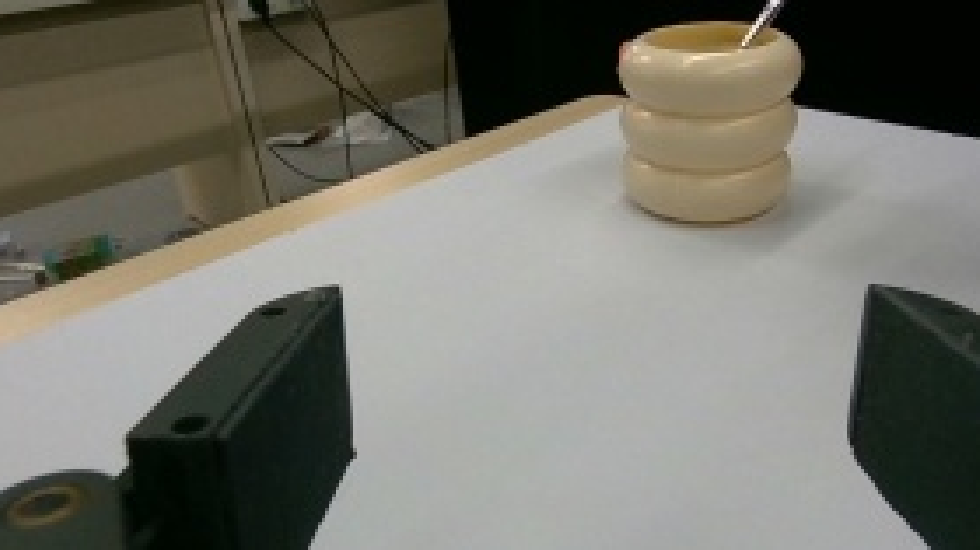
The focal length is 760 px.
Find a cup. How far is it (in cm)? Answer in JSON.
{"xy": [708, 113], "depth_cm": 41.0}
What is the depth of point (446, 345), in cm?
35.4
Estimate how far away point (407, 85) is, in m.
1.908
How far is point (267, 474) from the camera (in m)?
0.074
